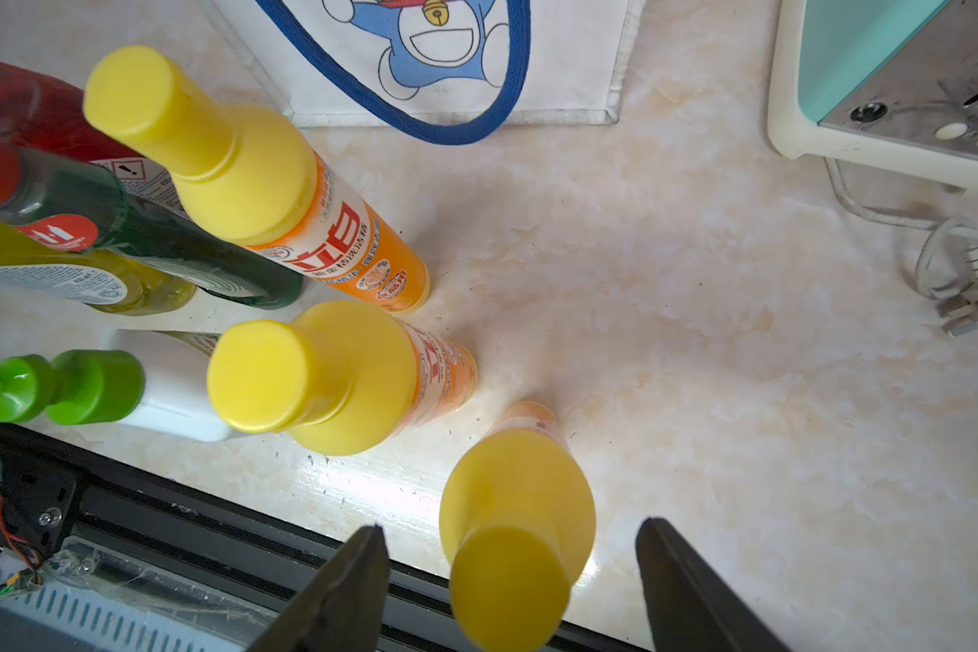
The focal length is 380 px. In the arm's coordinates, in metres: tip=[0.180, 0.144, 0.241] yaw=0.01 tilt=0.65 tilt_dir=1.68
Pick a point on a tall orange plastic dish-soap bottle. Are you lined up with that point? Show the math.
Tall orange plastic dish-soap bottle: at (517, 503)
Spot straight below the gripper: (515, 546)
Error right in the image: about 0.000 m
Error up in the image: about 0.008 m
Image right, in the arm's axes = (cos(yaw), sin(yaw)) = (cos(0.01), sin(0.01)) = (1.000, 0.010)
Image up, in the arm's axes = (-sin(yaw), cos(yaw)) = (-0.010, 1.000)
Move = error right * image right + error up * image up = 0.000 * (1.000, 0.010) + 0.008 * (-0.010, 1.000) = (0.000, 0.008) m
Goal = tip + move = (0.180, 0.144) + (0.000, 0.008) = (0.180, 0.152) m
Distance to move = sqrt(0.000^2 + 0.008^2) = 0.008 m
Lined up (within 0.02 m)? 0.008 < 0.02, so yes
